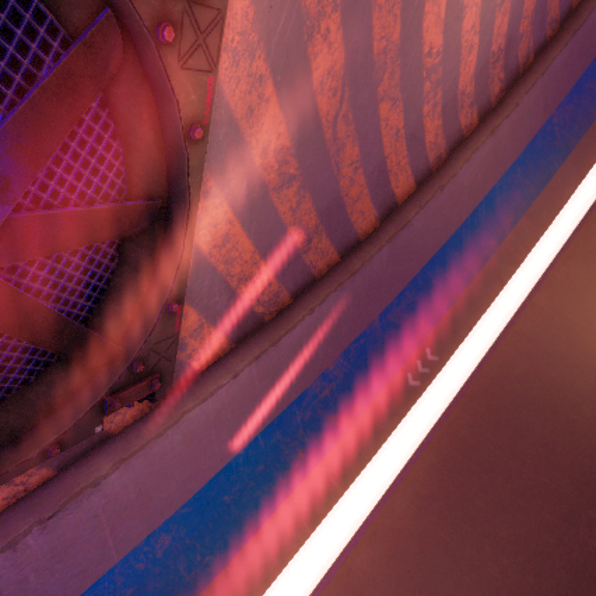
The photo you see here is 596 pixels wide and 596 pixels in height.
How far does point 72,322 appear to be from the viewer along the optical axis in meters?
4.62

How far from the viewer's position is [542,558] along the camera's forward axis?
942 cm

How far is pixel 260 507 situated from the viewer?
8680 millimetres

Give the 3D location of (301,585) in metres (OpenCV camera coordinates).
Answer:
(0.07, 6.00, 8.64)

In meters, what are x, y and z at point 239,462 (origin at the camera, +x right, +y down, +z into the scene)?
(-1.19, 3.34, 8.59)

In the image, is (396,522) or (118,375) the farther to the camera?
(396,522)

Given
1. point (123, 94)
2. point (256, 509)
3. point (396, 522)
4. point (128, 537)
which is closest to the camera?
point (123, 94)

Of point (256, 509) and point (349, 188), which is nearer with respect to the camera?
point (256, 509)

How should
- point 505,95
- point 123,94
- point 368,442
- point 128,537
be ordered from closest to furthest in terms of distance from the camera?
point 123,94
point 128,537
point 368,442
point 505,95

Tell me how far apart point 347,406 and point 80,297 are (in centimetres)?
731

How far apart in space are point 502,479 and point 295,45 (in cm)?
1006

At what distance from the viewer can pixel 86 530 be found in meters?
6.11

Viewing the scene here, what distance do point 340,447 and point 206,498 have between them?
141 inches

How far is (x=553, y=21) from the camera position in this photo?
52.5 ft

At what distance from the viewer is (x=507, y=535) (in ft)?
31.9

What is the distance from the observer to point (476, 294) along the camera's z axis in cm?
1402

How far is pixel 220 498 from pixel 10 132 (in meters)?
7.09

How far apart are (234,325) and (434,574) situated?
6634 mm

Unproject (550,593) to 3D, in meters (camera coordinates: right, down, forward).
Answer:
(5.17, 6.12, 8.95)

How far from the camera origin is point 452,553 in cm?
932

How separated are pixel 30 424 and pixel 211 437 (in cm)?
357

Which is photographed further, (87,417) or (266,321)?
(266,321)

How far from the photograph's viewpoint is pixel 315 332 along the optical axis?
10.0m
